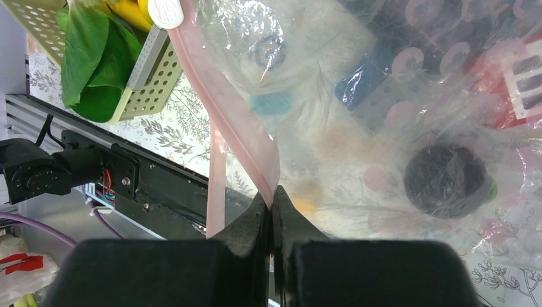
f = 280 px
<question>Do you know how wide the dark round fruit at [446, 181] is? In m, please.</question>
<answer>0.079 m</answer>
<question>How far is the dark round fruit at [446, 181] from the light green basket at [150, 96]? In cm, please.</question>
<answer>36.6 cm</answer>
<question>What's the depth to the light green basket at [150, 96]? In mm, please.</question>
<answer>366 mm</answer>
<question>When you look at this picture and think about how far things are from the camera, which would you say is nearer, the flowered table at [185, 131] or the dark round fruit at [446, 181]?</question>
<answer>the dark round fruit</answer>
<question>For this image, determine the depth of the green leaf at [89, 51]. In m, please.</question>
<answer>0.299 m</answer>
